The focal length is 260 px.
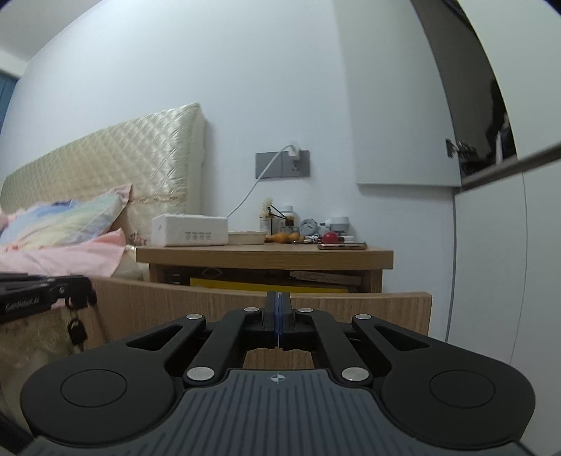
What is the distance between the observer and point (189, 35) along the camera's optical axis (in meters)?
0.872

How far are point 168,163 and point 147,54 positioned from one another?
722 millimetres

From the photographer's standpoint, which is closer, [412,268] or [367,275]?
[367,275]

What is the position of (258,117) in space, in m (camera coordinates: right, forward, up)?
(-0.064, 0.815, 0.396)

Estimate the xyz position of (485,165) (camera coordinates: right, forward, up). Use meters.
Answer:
(0.592, 0.557, 0.200)

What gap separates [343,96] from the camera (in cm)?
75.9

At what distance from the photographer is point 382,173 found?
2.372 ft

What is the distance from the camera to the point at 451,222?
694 mm

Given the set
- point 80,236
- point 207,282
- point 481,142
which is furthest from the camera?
point 481,142

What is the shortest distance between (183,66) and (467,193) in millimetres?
1131

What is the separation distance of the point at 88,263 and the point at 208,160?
56.1 cm

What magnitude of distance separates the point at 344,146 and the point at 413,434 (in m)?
0.814

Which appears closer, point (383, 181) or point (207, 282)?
point (207, 282)

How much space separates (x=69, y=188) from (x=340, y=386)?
118.8 cm

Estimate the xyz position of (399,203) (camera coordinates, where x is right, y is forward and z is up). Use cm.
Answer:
(36.6, 73.1, 9.6)

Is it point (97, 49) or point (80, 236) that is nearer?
point (80, 236)

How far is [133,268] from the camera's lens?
0.500m

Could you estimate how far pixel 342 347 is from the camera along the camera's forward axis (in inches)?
2.71

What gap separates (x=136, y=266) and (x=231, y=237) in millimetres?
225

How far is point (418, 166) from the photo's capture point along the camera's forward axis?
0.694 metres

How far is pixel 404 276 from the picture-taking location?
2.392ft

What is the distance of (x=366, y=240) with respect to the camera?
29.63 inches

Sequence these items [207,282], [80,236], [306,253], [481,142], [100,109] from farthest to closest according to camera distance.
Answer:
1. [100,109]
2. [481,142]
3. [80,236]
4. [207,282]
5. [306,253]
